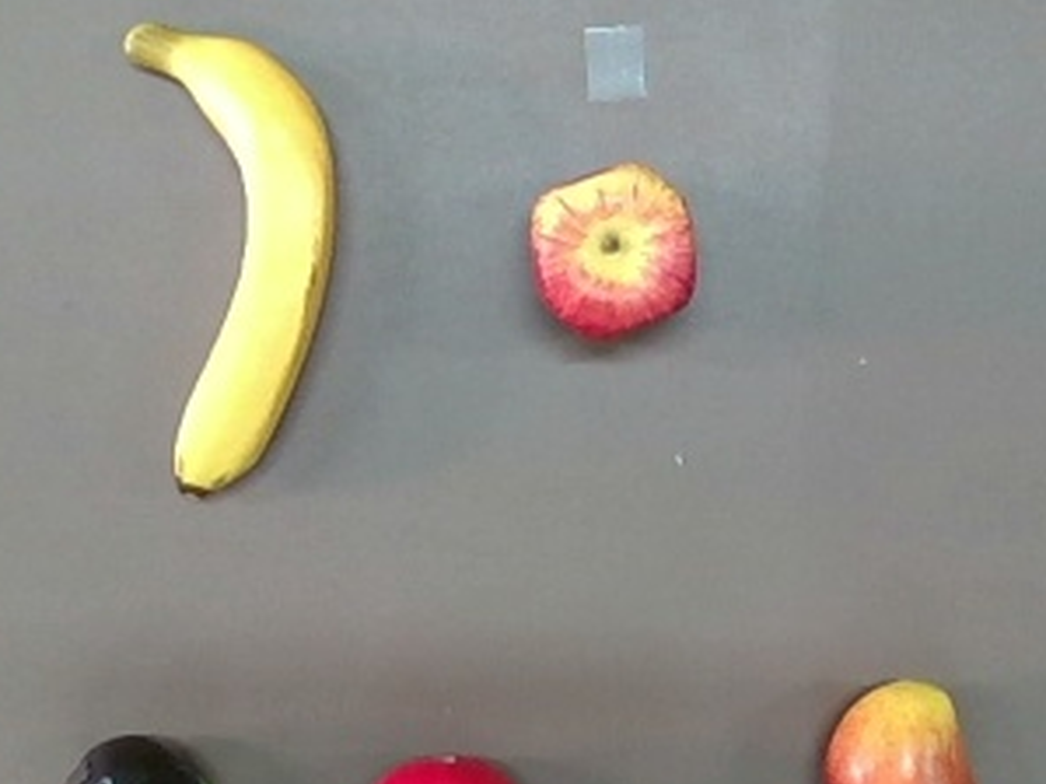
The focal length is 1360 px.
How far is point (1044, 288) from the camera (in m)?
0.58
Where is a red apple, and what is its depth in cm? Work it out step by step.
Pixel: (613, 232)
Edges: (539, 279), (690, 224)
Apparent size = √((690 - 539)² + (279 - 224)²) = 161 px
True size ≈ 6.1 cm
Distance = focal length · true size / apparent size = 1360 · 6.1 / 161 = 51.5 cm
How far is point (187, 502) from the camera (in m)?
0.58
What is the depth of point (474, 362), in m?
0.58
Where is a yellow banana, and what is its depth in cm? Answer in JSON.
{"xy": [239, 85], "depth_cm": 53.2}
